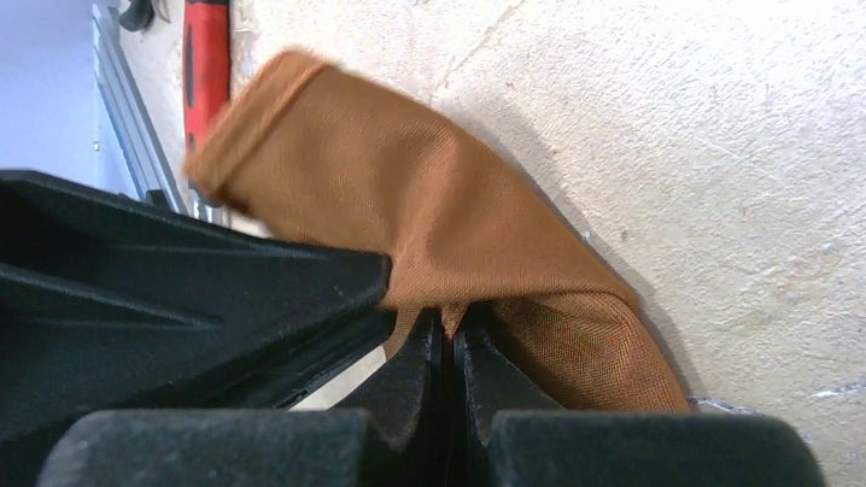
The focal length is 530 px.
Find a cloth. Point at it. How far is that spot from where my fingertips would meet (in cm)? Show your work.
Where the fingertips would meet: pixel (449, 317), depth ≈ 15.0 cm
Cloth: pixel (326, 156), depth ≈ 12.2 cm
Ahead = object depth - fingertip depth = 12.2 - 15.0 = -2.8 cm
Right of the fingertips ≈ -2.8 cm
Down from the fingertips ≈ -4.0 cm
Straight-line distance = √(ahead² + right² + down²) = √((-2.8)² + (-2.8)² + (-4.0)²) = 5.6 cm
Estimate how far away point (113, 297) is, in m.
0.10
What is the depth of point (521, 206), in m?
0.12
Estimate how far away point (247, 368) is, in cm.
9.7
